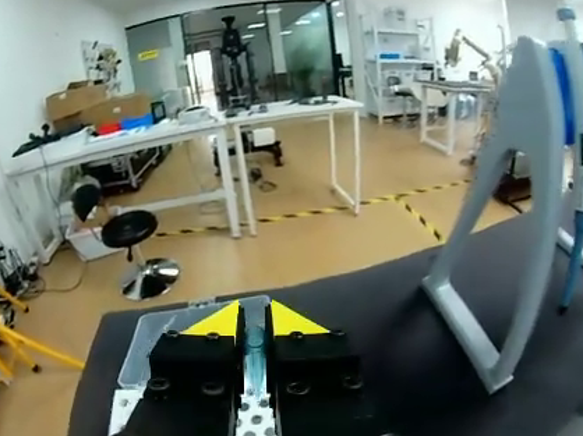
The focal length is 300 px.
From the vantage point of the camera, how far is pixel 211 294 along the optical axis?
143.4 cm

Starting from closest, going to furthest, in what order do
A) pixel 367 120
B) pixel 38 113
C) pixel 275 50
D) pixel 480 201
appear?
pixel 480 201 < pixel 38 113 < pixel 367 120 < pixel 275 50

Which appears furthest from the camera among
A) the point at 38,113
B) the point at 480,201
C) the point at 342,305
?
the point at 38,113

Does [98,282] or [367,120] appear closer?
[98,282]

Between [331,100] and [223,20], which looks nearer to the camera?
[331,100]

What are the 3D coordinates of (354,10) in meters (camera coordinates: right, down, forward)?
(1.109, -3.194, 3.733)

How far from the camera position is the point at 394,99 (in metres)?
4.108

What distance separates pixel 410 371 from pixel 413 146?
3.333 meters

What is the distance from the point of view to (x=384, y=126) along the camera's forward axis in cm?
402.7

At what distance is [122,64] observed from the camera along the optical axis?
3.980 m

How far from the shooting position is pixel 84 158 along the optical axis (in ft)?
4.391

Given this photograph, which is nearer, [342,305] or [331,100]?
[342,305]

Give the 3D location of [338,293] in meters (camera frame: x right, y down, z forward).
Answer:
(0.056, 0.089, 0.339)

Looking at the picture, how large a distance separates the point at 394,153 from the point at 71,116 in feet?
10.887

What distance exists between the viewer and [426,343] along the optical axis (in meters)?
0.260

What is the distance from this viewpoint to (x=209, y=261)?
1.677 m

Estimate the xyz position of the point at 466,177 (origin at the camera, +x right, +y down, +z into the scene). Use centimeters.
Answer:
(160.8, -32.9, 234.7)

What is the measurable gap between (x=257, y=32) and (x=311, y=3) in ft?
4.100

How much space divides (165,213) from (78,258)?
2.631 ft

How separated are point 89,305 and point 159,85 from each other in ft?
15.725

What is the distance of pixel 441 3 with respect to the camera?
3.654 meters

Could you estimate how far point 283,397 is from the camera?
0.069 m

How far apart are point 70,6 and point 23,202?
2.691 m
